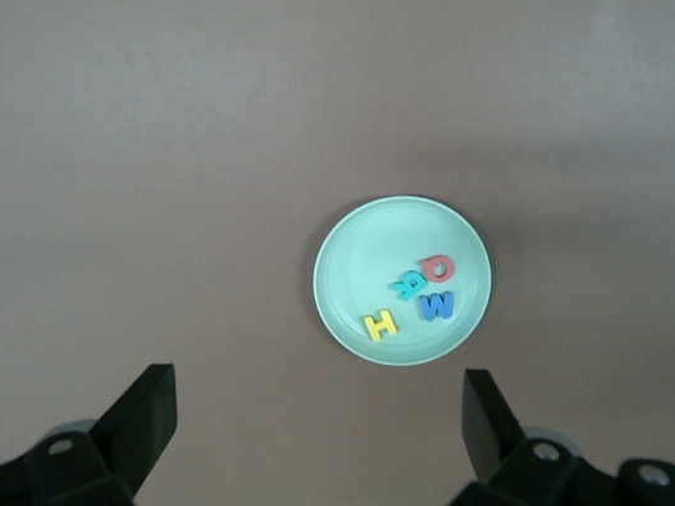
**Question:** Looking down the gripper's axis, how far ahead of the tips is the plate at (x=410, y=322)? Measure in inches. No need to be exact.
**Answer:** Approximately 16in.

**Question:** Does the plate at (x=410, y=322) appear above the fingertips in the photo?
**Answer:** Yes.

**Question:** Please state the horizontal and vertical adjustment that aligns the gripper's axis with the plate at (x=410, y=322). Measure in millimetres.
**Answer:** Go 80mm to the right and 108mm down.

